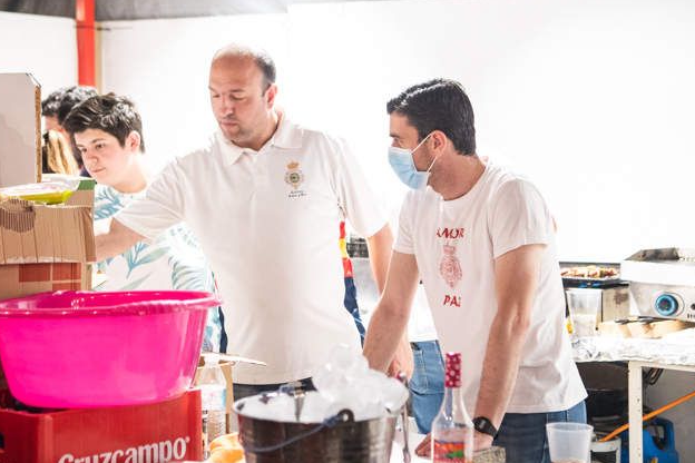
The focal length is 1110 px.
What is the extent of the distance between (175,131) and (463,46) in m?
1.83

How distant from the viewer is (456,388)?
1.82 m

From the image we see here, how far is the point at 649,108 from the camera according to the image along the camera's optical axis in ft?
15.2

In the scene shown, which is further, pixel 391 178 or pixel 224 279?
pixel 391 178

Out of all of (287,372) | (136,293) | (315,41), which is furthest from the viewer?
(315,41)

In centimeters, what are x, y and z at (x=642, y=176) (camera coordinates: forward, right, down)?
(466, 124, -23)

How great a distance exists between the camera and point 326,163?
129 inches

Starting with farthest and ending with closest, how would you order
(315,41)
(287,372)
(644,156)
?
1. (315,41)
2. (644,156)
3. (287,372)

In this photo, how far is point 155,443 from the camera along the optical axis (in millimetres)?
2040

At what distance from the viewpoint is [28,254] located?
7.18ft

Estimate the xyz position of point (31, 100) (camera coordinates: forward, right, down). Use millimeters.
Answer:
(2530, -720, -299)

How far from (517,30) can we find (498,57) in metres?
0.15

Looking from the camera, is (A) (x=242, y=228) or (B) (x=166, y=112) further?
(B) (x=166, y=112)

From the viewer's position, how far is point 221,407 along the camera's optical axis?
2397mm

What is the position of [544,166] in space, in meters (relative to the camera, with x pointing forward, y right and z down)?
(4.87, 0.86, -0.29)

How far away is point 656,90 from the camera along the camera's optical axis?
4.60 meters

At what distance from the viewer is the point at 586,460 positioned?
1976 mm

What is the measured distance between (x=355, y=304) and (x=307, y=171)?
1.66 feet

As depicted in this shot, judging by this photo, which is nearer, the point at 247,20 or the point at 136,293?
the point at 136,293

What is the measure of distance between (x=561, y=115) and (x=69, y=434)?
11.0ft

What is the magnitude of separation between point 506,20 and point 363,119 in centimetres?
87

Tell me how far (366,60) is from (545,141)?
1011mm

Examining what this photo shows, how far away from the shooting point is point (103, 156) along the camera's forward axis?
3.80 metres
